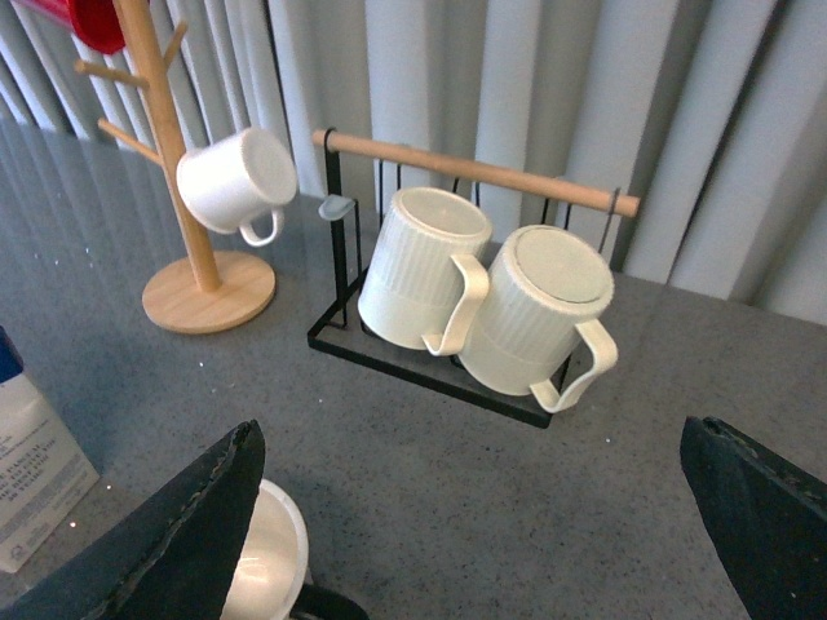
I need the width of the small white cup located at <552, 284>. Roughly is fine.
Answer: 82 mm
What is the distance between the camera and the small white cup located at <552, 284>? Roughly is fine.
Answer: 315 mm
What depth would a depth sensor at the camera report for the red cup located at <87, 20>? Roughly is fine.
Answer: 375 mm
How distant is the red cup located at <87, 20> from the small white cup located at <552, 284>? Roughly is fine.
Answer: 386 mm
